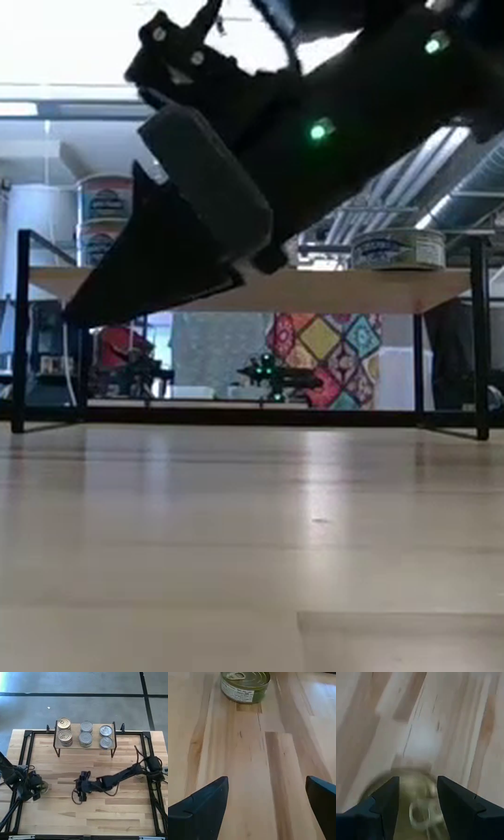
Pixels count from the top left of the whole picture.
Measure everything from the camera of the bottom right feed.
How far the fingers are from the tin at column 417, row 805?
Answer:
roughly 0.058 m
